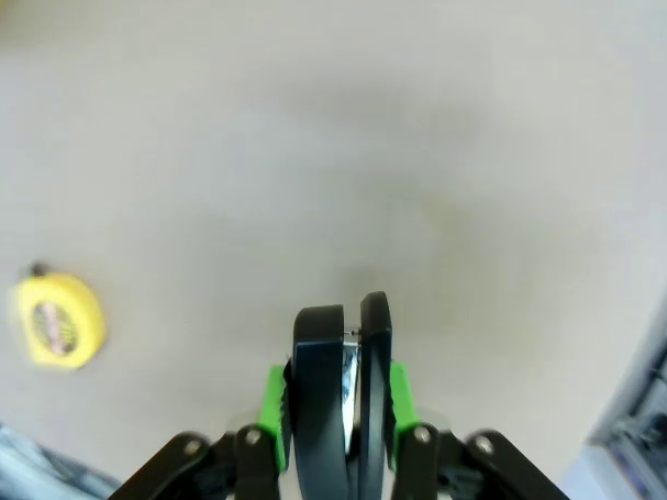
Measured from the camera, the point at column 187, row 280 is 21.1 cm away.
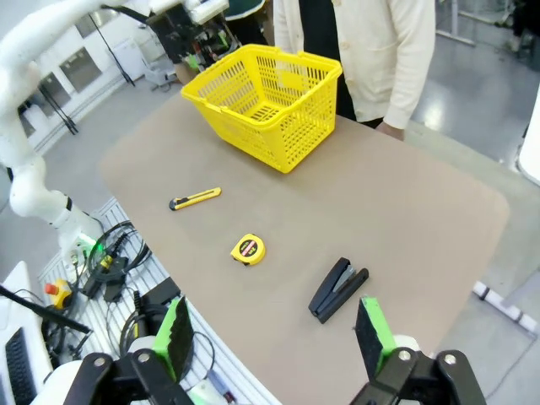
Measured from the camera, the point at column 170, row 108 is 109.2 cm away.
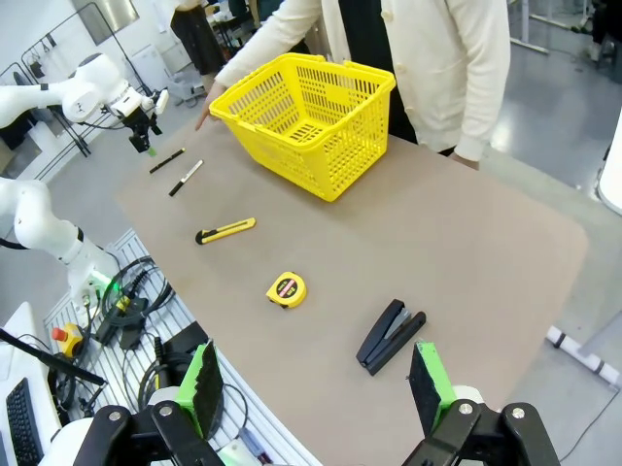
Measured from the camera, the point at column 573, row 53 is 228.7 cm away.
